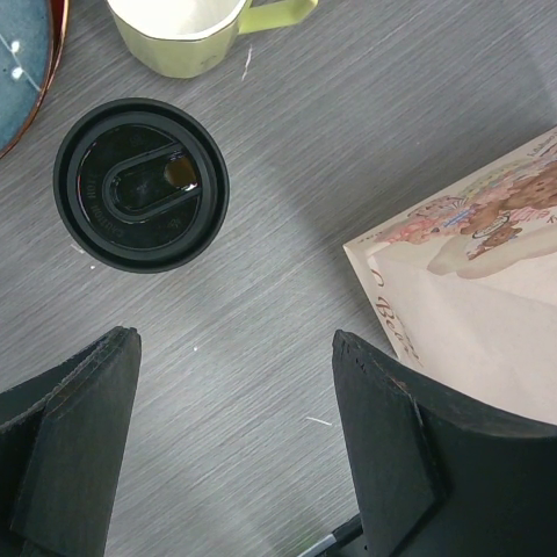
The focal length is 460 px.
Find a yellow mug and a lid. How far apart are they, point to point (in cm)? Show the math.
Yellow mug: at (180, 37), depth ≈ 22.1 cm
Lid: at (142, 179), depth ≈ 22.4 cm
Offset across the image ≈ 7.1 cm
Depth offset = 22.4 - 22.1 = 0.3 cm
Distance = √(offset across the image² + depth offset²) = √(7.1² + 0.3²) = 7.1 cm
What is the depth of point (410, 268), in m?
0.252
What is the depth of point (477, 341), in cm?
22.0
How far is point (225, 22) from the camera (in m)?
0.222
